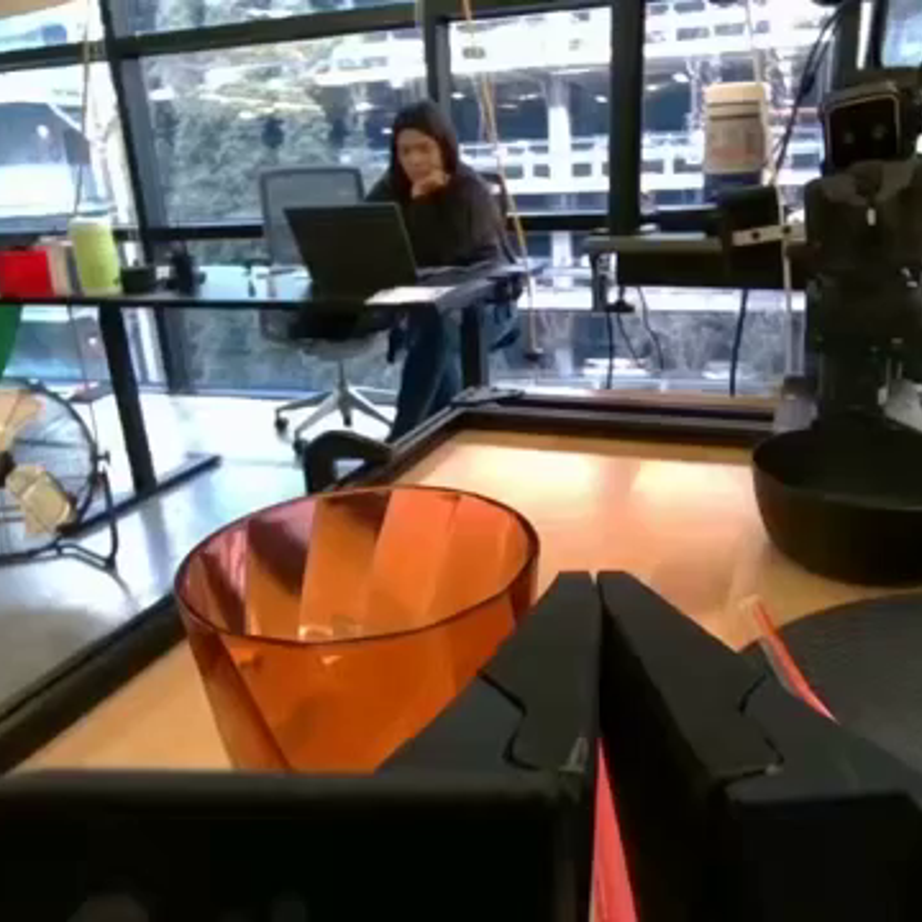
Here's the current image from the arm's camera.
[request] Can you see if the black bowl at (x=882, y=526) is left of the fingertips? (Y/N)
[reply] N.
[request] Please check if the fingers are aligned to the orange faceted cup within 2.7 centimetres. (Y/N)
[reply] N.
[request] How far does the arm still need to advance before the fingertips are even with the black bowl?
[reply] 32.8 centimetres.
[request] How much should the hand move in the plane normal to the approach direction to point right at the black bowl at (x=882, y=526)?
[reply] Right 20.0 centimetres, down 13.3 centimetres.
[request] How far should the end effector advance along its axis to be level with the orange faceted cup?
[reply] 9.0 centimetres.
